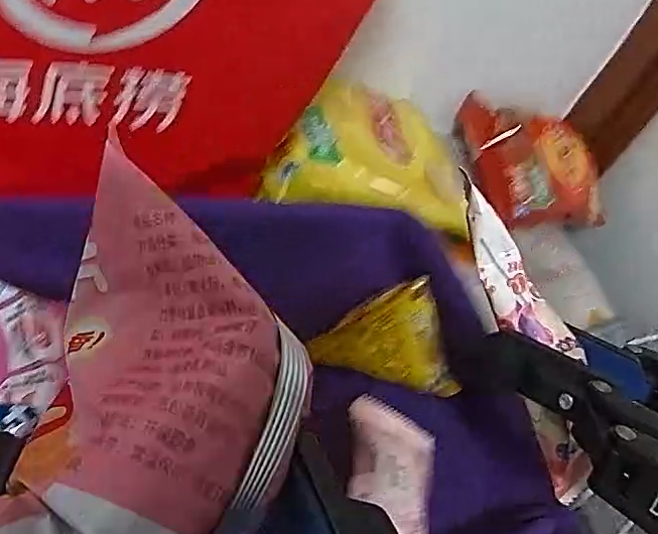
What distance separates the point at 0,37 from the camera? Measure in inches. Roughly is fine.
7 in
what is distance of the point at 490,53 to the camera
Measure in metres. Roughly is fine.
0.51 m
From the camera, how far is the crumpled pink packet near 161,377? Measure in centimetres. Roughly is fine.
9 cm
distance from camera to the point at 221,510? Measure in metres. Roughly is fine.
0.09 m
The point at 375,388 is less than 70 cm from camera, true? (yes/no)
yes
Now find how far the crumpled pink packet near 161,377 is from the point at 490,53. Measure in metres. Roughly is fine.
0.49 m
